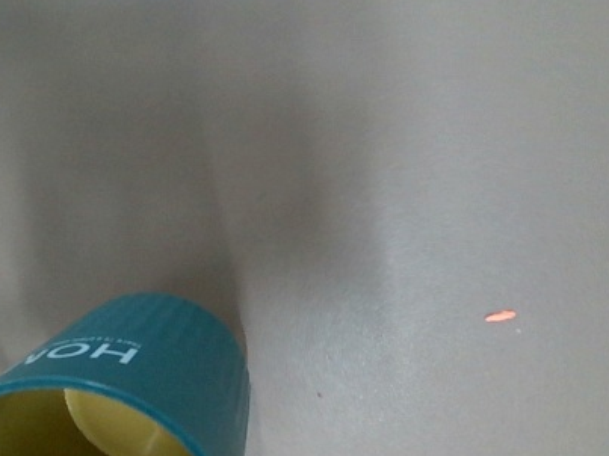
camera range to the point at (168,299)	220mm
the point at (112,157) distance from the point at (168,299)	58mm
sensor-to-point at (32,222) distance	224mm
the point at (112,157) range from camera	221mm
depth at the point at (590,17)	217mm
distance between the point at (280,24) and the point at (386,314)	115mm
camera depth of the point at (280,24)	216mm
